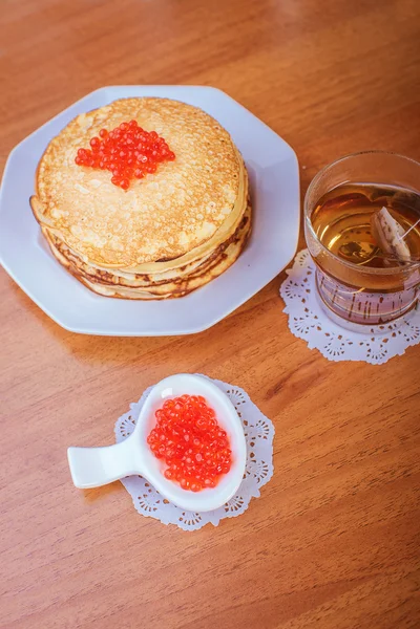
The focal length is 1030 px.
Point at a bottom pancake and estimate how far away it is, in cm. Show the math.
Position in the image: (147, 282)
Endpoints: (78, 278), (237, 257)
Size in the image = sqrt((237 - 78)**2 + (278 - 257)**2) = 160 px
Physical size ~ 11.9 cm
Depth = focal length * physical size / size in the image = 1030 * 11.9 / 160 = 76.6 cm
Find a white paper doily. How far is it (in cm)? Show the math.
Position in the image: (251, 475)
Endpoints: (133, 502), (272, 435)
Size in the image = sqrt((272 - 133)**2 + (502 - 435)**2) = 154 px
Physical size ~ 10.5 cm
Depth = focal length * physical size / size in the image = 1030 * 10.5 / 154 = 70.2 cm
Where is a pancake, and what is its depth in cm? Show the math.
Position in the image: (152, 207)
Endpoints: (35, 215), (247, 194)
Size in the image = sqrt((247 - 35)**2 + (215 - 194)**2) = 213 px
Physical size ~ 15.5 cm
Depth = focal length * physical size / size in the image = 1030 * 15.5 / 213 = 75.0 cm
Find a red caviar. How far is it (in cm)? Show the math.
Position in the image: (125, 153)
Endpoints: (75, 157), (170, 150)
Size in the image = sqrt((170 - 75)**2 + (157 - 150)**2) = 95 px
Physical size ~ 7.0 cm
Depth = focal length * physical size / size in the image = 1030 * 7.0 / 95 = 75.9 cm
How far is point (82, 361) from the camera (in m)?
0.756
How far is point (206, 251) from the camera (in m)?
0.750
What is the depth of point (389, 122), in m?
0.857
